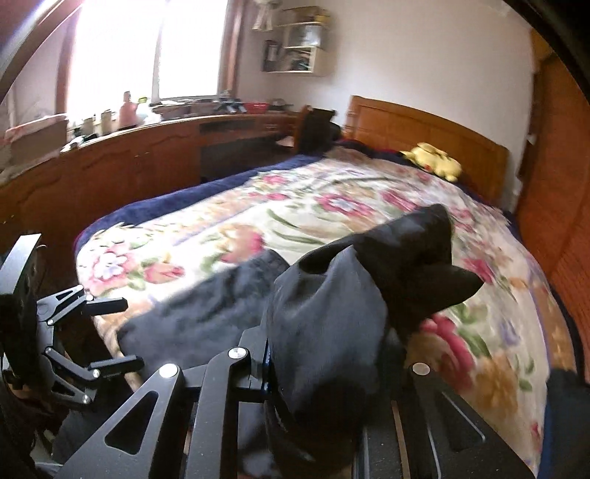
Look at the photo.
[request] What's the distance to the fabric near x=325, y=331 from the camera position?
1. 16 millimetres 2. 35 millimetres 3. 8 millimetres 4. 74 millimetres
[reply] 4.
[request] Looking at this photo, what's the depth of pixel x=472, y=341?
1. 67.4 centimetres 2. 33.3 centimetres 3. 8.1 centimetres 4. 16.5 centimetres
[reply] 2.
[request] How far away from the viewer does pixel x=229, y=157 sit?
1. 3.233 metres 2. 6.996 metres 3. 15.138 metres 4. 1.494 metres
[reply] 4.
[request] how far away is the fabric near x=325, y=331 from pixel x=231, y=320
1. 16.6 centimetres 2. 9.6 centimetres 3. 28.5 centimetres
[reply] 3.
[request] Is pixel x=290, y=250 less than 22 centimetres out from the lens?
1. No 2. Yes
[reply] 1.
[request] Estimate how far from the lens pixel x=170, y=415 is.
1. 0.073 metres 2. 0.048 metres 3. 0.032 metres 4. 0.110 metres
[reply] 2.
